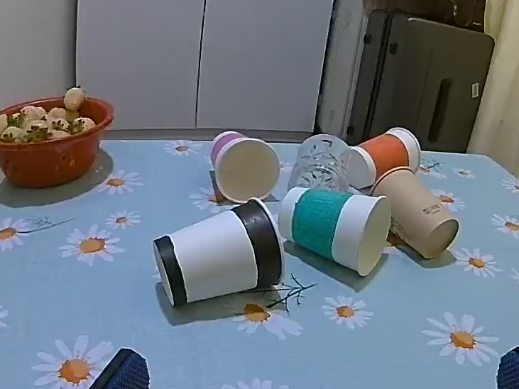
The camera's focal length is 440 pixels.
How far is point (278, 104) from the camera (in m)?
1.76
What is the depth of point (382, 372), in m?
0.31
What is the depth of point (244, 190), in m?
0.49
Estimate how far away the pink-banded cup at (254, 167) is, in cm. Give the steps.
Physical size: about 7.8 cm
Edges: (211, 167), (280, 167)
Size in the image = 280 - 211 = 69 px
Depth = focal length * physical size / size in the image = 440 * 7.8 / 69 = 49.7 cm
